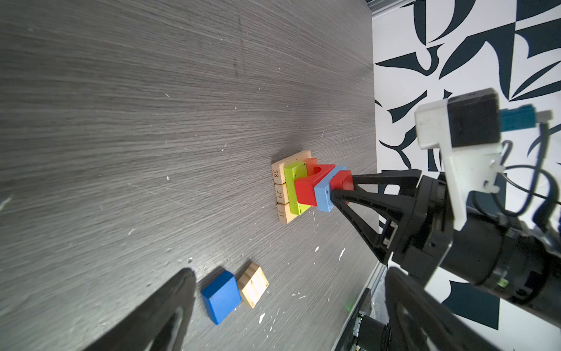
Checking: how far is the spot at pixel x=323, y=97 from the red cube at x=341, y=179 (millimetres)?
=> around 189 millimetres
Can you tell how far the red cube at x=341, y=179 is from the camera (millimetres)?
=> around 216 millimetres
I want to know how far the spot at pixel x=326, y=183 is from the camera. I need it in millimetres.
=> around 216 millimetres
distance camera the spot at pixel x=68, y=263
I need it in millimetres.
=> around 118 millimetres
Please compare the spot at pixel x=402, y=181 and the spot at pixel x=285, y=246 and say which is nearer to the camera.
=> the spot at pixel x=402, y=181
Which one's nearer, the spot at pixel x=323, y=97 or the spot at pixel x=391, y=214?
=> the spot at pixel x=391, y=214
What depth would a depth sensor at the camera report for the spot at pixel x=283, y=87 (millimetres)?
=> around 269 millimetres
